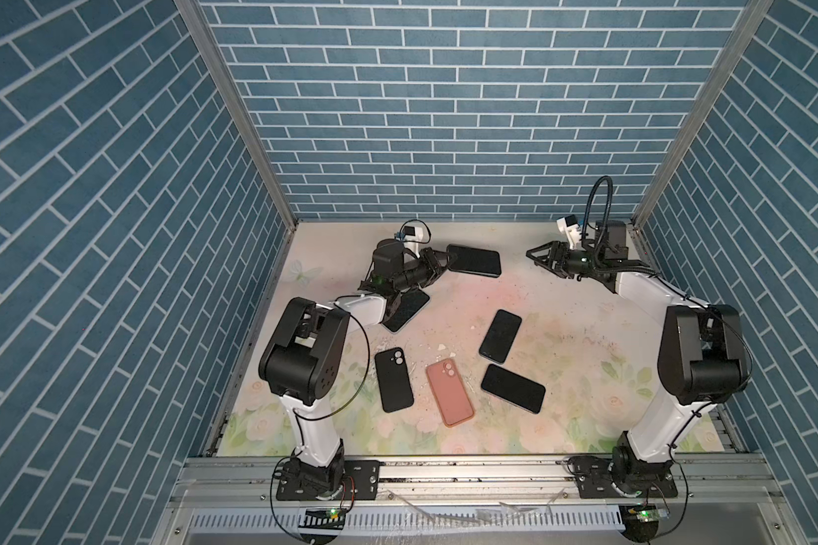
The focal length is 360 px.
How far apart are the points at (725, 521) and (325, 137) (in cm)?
127.9
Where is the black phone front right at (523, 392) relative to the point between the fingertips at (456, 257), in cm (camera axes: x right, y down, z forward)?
16.5, 33.2, -1.6
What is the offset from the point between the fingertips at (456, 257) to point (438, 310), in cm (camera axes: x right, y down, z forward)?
-4.9, 15.1, 11.6
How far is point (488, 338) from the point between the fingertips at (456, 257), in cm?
23.3
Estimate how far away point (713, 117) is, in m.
0.931
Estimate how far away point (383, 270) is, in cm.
75.3
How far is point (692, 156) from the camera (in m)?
1.014
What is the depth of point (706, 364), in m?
0.503
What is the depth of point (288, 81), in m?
0.908
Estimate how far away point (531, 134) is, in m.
1.020
